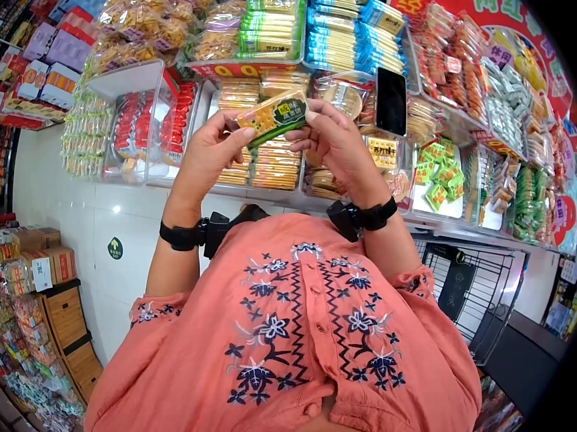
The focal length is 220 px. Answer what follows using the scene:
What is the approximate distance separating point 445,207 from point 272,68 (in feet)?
2.080

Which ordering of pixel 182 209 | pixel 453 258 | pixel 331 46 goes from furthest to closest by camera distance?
pixel 453 258 → pixel 331 46 → pixel 182 209

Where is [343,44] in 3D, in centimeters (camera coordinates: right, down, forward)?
(15.1, -41.1, 40.7)

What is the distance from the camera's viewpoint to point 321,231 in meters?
0.362

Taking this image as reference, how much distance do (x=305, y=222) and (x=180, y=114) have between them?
44.1 centimetres

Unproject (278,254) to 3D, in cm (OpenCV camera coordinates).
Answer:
(-1.3, 5.2, 29.8)

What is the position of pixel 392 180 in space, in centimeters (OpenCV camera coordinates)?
(24.7, -8.2, 47.8)

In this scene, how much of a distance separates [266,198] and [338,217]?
34.2 cm

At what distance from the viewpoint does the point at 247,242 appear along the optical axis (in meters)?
0.295

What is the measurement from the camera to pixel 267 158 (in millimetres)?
507

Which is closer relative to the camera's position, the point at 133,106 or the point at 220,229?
the point at 220,229

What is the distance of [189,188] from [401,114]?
43.2 cm

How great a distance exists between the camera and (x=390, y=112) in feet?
1.281

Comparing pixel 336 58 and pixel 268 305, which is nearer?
pixel 268 305

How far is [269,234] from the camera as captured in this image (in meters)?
0.326

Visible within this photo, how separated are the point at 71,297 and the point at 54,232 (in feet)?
2.272

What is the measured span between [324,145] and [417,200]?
1.350ft

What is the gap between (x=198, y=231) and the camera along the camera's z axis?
1.007ft

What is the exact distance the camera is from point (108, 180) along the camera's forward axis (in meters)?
0.515

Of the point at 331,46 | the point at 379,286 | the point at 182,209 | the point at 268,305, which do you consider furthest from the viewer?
the point at 331,46

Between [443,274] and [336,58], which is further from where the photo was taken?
[443,274]

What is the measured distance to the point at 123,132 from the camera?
491 millimetres

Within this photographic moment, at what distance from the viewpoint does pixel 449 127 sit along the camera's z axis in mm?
559
